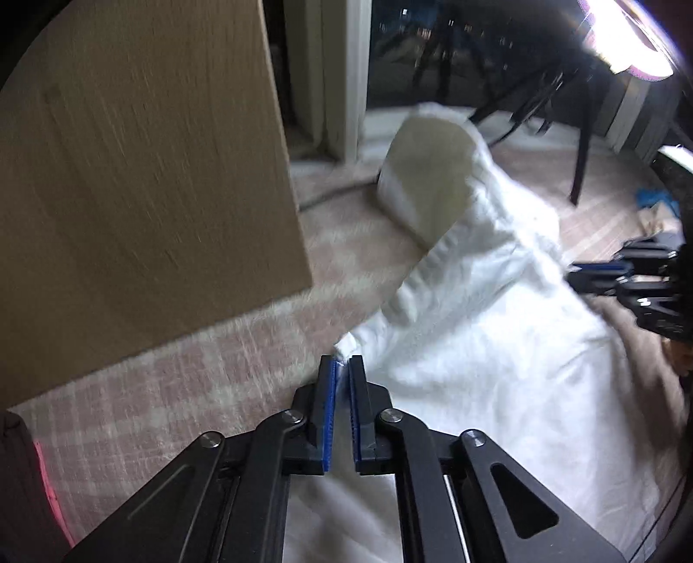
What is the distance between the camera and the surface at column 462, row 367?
Around 5.3 inches.
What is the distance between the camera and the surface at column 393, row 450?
Around 2.4 inches.
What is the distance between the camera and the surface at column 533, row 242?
Around 7.1 inches.
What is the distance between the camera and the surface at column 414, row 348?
Around 5.6 inches.
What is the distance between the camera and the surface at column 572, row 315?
Around 6.1 inches.
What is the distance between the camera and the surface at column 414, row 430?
Around 2.5 inches.
